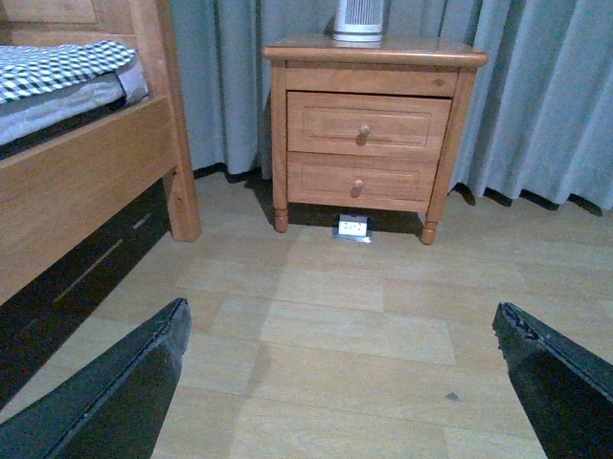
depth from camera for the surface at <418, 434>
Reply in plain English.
The surface at <418, 434> sits 0.588 m from the camera.
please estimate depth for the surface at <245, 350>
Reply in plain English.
The surface at <245, 350> lies at roughly 0.733 m from the camera.
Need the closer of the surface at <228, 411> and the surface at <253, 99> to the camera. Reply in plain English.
Between the surface at <228, 411> and the surface at <253, 99>, the lens is nearest to the surface at <228, 411>.
